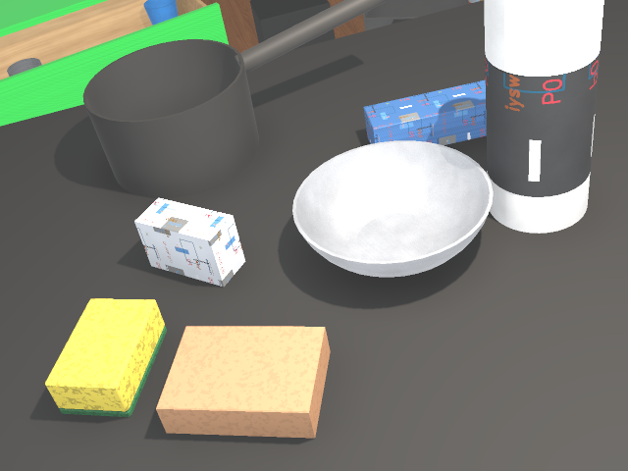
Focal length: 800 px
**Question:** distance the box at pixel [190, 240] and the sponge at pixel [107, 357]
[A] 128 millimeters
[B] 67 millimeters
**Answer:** [A] 128 millimeters

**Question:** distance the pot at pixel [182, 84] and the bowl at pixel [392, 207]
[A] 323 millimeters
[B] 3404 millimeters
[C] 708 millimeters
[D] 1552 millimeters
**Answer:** [A] 323 millimeters

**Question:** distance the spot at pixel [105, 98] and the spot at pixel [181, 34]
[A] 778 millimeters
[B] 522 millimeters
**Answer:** [A] 778 millimeters

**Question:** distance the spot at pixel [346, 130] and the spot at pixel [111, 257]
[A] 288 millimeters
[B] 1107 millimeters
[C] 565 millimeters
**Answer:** [A] 288 millimeters

